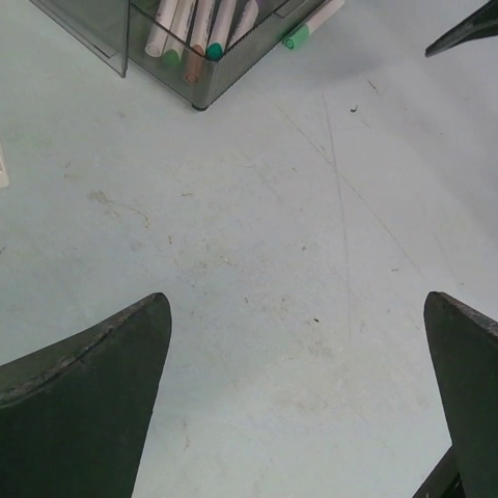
Query: How far away along the pointing direction is the green cap at (298, 36) from the gripper fingertips? Roughly is fine.
Result: Around 34 centimeters.
